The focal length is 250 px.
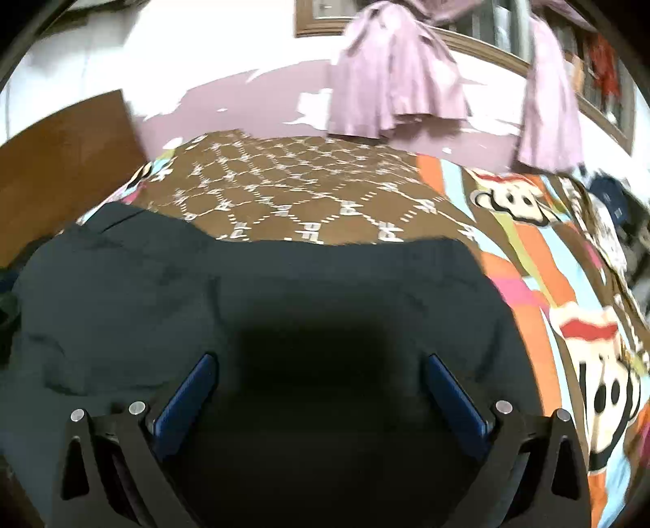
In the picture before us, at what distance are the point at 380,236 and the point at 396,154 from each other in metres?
0.464

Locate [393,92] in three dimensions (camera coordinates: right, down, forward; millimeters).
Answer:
(223, -582, 582)

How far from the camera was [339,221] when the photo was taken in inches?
12.83

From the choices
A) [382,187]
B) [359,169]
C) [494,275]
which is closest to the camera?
[494,275]

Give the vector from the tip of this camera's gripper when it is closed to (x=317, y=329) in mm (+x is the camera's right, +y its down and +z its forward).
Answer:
(-3, -11, 2)

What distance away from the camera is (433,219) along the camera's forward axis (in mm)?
292

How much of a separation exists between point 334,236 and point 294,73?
0.779 metres

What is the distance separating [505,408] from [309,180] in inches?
21.45

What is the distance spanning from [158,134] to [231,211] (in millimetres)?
979

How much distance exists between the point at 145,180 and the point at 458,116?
102.7 centimetres

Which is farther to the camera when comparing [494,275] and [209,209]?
[209,209]

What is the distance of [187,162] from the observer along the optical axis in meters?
0.566

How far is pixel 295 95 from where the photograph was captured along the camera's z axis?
0.720m

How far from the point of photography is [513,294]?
0.688 feet

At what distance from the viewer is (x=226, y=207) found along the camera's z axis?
385mm

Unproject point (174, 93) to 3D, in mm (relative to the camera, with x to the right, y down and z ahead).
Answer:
(-640, -815, 705)

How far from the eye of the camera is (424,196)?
33.1 centimetres

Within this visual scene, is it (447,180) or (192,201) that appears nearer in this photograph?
(192,201)

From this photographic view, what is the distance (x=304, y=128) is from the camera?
809mm

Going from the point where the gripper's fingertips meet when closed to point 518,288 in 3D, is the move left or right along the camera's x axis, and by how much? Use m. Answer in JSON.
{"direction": "right", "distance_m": 0.220}

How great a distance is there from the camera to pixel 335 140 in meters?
0.709

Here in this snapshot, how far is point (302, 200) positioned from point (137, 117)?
1.159 meters

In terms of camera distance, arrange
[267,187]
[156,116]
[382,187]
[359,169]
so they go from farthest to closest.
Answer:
1. [156,116]
2. [359,169]
3. [267,187]
4. [382,187]

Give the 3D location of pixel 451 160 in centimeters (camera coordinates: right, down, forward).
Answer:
(49.6, -46.0, 77.3)

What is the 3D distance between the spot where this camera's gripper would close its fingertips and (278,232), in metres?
0.234

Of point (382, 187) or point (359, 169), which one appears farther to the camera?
point (359, 169)
